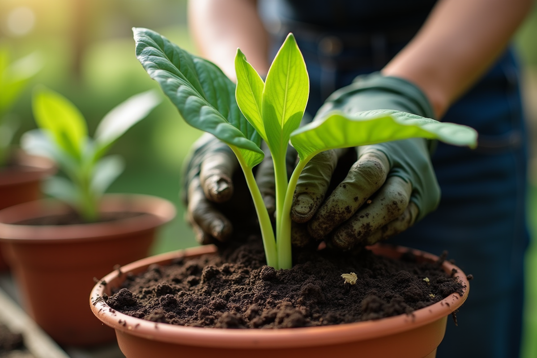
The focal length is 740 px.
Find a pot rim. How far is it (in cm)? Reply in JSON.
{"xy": [269, 336], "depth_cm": 46.0}
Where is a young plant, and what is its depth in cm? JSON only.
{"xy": [273, 119], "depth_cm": 55.7}
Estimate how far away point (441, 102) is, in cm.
74.2
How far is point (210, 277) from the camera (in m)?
0.590
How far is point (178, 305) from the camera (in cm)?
55.0
